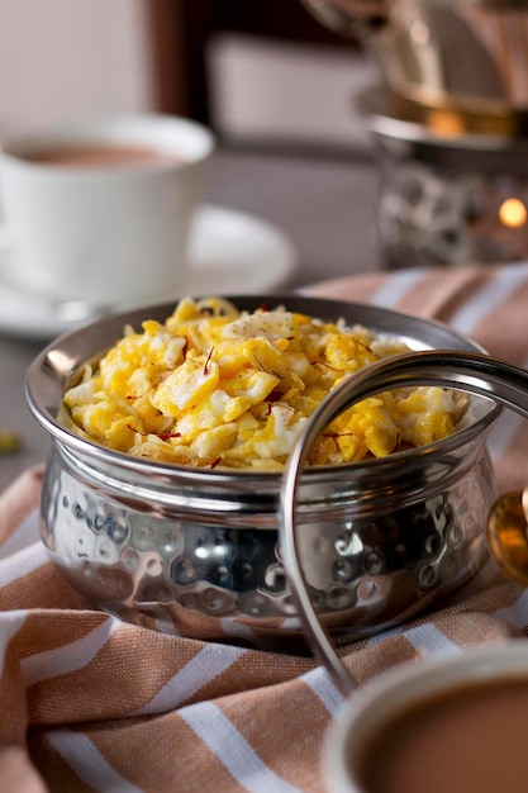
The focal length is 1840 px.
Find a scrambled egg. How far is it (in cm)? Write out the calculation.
Position in the image: (248, 389)
Endpoints: (70, 389), (461, 400)
Span in the image = sqrt((461 - 70)**2 + (400 - 389)**2) = 391 px
Actual span ~ 11.4 cm
Depth = focal length * actual span / span in the image = 1840 * 11.4 / 391 = 53.6 cm
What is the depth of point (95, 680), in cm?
51.1
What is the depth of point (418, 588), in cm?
51.9
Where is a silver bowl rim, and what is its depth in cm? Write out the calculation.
Position in the image: (112, 329)
Endpoints: (24, 386), (484, 352)
Span in the image = sqrt((484 - 24)**2 + (386 - 352)**2) = 461 px
Actual span ~ 14.4 cm
Depth = focal length * actual span / span in the image = 1840 * 14.4 / 461 = 57.5 cm
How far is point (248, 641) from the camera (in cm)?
52.2
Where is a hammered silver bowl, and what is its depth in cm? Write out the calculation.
Position in the image: (236, 514)
Endpoints: (42, 507), (483, 518)
Span in the image = sqrt((483 - 42)**2 + (518 - 507)**2) = 441 px
Actual span ~ 12.3 cm
Depth = focal length * actual span / span in the image = 1840 * 12.3 / 441 = 51.3 cm
